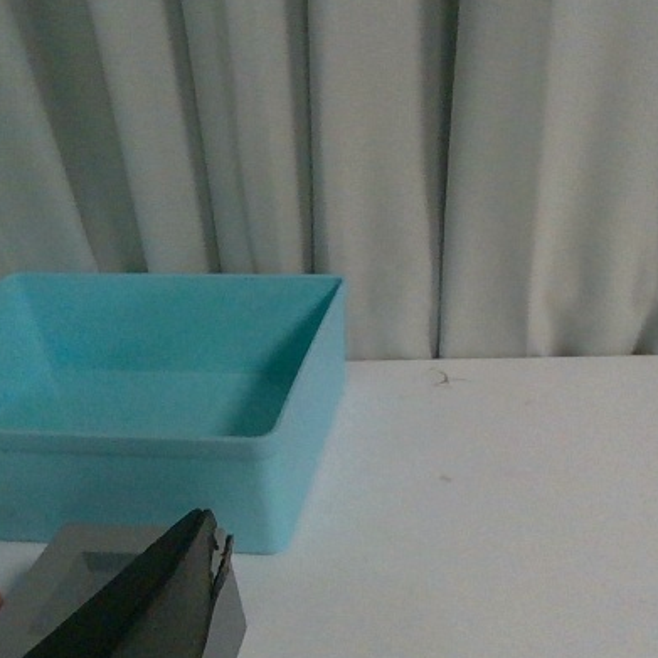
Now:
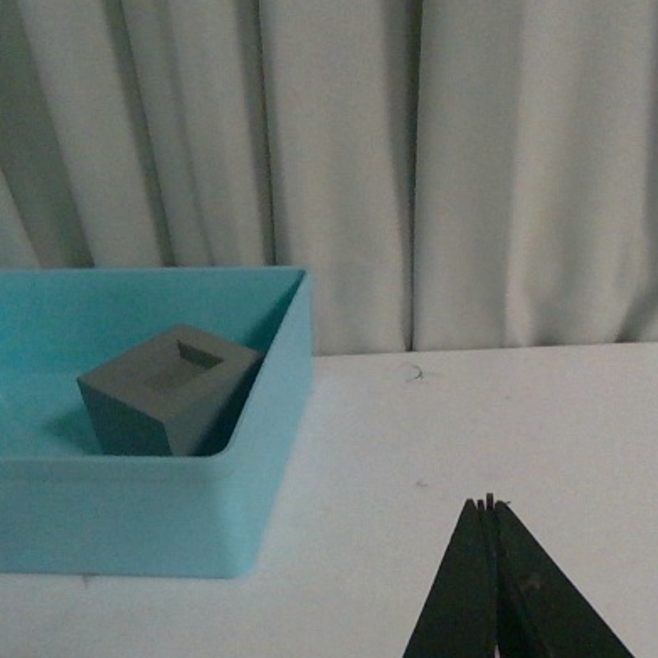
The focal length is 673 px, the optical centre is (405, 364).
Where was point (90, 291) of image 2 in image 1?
[141, 294]
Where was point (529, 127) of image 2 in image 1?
[552, 149]
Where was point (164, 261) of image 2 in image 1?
[211, 266]
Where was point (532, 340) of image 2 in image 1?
[552, 351]
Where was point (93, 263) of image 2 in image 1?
[147, 267]
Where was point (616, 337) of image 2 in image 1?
[633, 349]
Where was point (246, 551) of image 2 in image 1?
[283, 529]
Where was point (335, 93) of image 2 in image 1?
[374, 116]
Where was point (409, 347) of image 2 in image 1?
[436, 354]
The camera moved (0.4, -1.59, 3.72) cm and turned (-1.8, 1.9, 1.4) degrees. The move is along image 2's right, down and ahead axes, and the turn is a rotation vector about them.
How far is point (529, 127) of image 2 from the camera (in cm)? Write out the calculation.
In image 1: (552, 149)
Lens distortion: small
Without the rotation = (552, 149) rotated by (1.8, -1.9, -1.4) degrees = (525, 124)
Parallax in x = 525 − 529 = -4 px, too small to triangulate
Depth ≈ 50.5 cm
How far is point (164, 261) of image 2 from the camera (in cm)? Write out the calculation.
In image 1: (211, 266)
Lens distortion: small
Without the rotation = (211, 266) rotated by (1.8, -1.9, -1.4) degrees = (183, 248)
Parallax in x = 183 − 164 = 19 px
Pixels from centre = 183 − 405 = -222 px
Depth = (focal length × move right − pixels from centre × move ahead) ÷ parallax = (673 × 0.4 − (-222) × 3.72) ÷ 19 = (269.2 − (-825.84)) ÷ 19 = 1095.04 ÷ 19 = 57.6 cm
